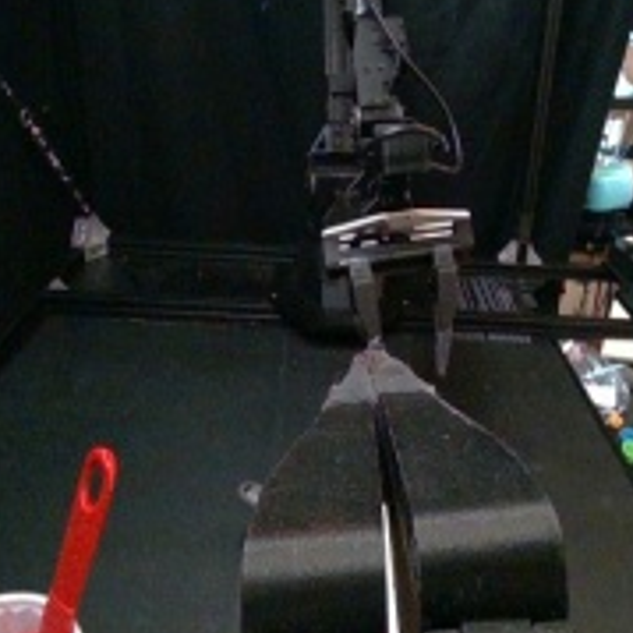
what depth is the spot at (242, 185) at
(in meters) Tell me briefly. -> Seen from the camera, the spot at (242, 185) lies at a depth of 1.051 meters.
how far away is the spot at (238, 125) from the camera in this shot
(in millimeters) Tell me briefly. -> The camera sees the spot at (238, 125) at a depth of 1016 millimeters.
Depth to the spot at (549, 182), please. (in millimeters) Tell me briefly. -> Along the camera's viewing axis, the spot at (549, 182) is 1010 millimeters out.
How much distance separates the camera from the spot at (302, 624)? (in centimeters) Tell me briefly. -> The camera is separated from the spot at (302, 624) by 7.0 centimeters.
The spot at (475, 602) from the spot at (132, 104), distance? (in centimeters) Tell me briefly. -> The spot at (475, 602) and the spot at (132, 104) are 105.7 centimeters apart.
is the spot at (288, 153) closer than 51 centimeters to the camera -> no
